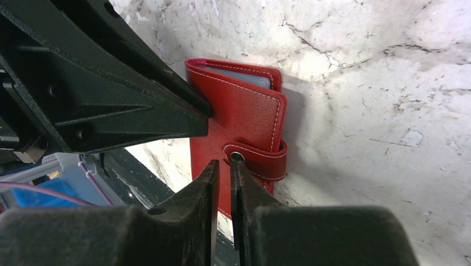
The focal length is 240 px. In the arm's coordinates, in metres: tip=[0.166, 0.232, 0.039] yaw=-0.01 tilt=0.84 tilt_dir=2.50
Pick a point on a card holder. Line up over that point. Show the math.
Card holder: pixel (239, 87)
Spot straight below the gripper: (253, 148)
Gap right in the image ≈ 0.002 m
Gap up in the image ≈ 0.046 m
Image right, in the arm's axes = (cos(yaw), sin(yaw)) = (cos(-0.01), sin(-0.01)) = (1.000, -0.010)
Image up, in the arm's axes = (-sin(yaw), cos(yaw)) = (0.010, 1.000)
Move = gap right · image right + gap up · image up = 0.002 · (1.000, -0.010) + 0.046 · (0.010, 1.000) = (0.002, 0.046) m
Target = tip + move = (0.166, 0.232) + (0.002, 0.046) = (0.168, 0.278) m
Distance to move = √(0.002² + 0.046²) = 0.046 m
Lined up before the move (within 0.02 m)? 0.046 ≥ 0.02, so no
